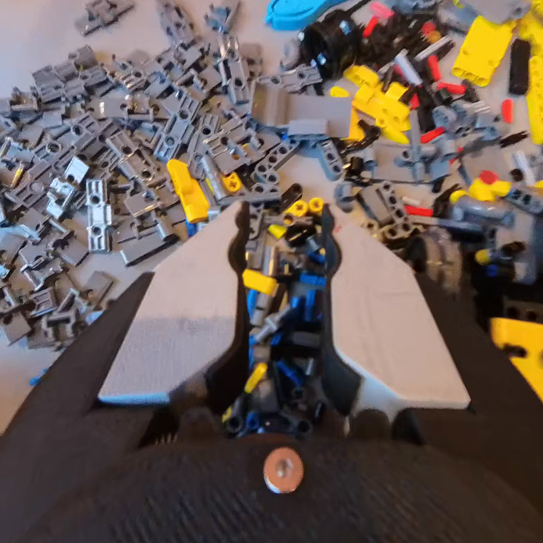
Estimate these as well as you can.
(1) Give me the depth of pixel column 179, row 223. Tell me briefly.
Solution: Estimated at 18.1 centimeters.
(2) Pixel column 452, row 280 is how far from the camera? Tell me briefly.
Solution: 13.7 centimeters.
(3) What's the range from the camera to pixel column 512, row 111? Answer in a sentence.
Solution: It's 18.6 centimeters away.
(4) What's the z-distance of pixel column 296, row 101 from the camera? Answer in a sentence.
Solution: The depth is 18.0 centimeters.
